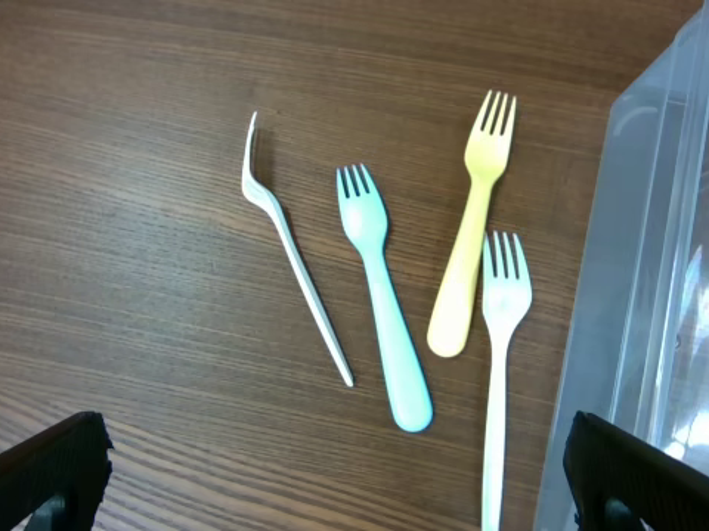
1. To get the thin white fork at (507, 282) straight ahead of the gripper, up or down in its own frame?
down
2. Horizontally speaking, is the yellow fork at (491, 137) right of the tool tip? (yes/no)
yes
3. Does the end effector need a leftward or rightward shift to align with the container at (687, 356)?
right
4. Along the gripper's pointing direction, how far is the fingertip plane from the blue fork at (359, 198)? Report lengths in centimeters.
19.5 centimeters
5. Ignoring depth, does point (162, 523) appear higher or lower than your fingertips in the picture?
lower
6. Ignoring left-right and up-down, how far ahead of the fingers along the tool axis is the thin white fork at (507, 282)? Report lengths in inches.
6.5 inches
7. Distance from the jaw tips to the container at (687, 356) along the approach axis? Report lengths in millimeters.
149 millimeters
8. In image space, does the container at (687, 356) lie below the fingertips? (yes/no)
no
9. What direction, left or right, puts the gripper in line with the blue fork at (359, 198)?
right
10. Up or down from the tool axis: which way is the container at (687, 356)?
down
